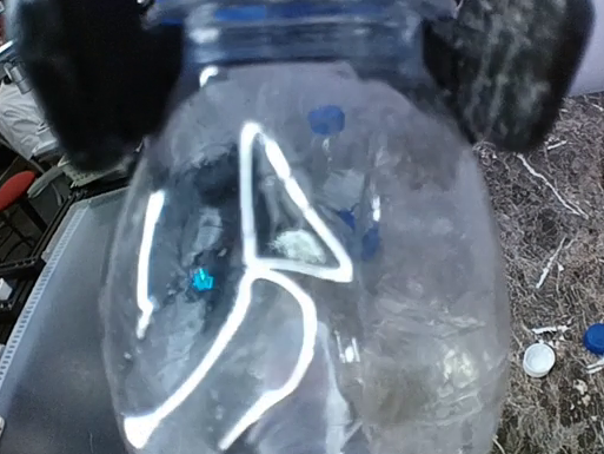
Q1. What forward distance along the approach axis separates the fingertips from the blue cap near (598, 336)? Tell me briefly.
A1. Around 16.4 centimetres to go.

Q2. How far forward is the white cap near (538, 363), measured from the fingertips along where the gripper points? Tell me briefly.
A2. The white cap near (538, 363): 16.1 centimetres.

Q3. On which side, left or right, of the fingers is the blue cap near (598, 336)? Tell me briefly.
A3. My answer: right.

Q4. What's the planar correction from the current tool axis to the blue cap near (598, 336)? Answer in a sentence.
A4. It's 29.2 centimetres right and 15.9 centimetres down in the gripper's frame.

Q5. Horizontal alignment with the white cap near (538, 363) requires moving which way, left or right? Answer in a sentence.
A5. That's right.

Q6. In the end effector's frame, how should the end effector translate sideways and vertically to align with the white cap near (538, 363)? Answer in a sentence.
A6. You'd move 22.3 centimetres right and 18.0 centimetres down.

